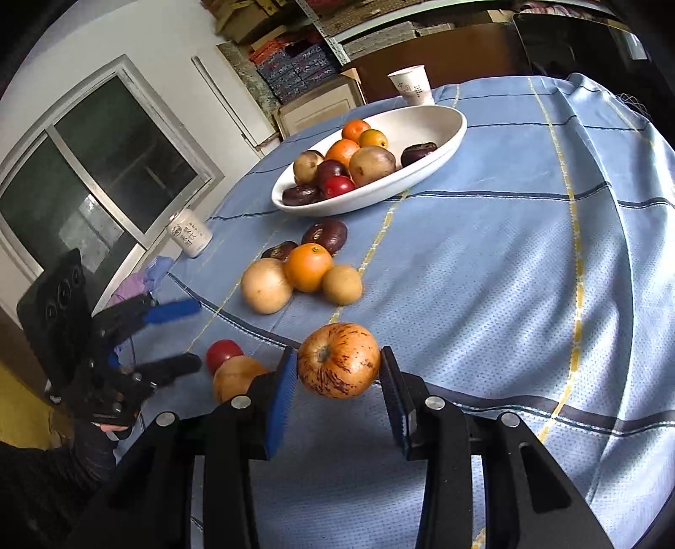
Q: Which direction, left or right, would the paper cup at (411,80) need to go to end up on the other side of the orange fruit at (308,262) as seen by the camera?
A: left
Q: If the orange fruit at (308,262) were knocked directly away from the paper cup, would it slide toward the left or right edge of the picture?
A: left
Q: Comparing closeness to the camera, which of these claims is accurate: the small tan round fruit at (343,286) is nearer or the paper cup is nearer?
A: the small tan round fruit is nearer
